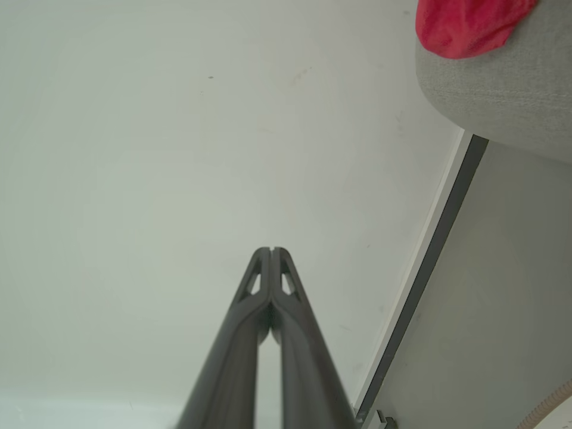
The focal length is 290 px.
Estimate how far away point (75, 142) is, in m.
0.58
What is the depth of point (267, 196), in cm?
65.3
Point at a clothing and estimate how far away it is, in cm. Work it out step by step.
Position in the image: (466, 27)
Opposite edges: (416, 29), (513, 29)
Apparent size = 513 - 416 = 97 px
Actual size ≈ 6.4 cm
Depth = focal length × actual size / apparent size = 290 × 6.4 / 97 = 19.1 cm
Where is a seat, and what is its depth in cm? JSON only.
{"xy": [550, 95], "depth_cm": 17.9}
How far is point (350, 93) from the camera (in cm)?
56.0
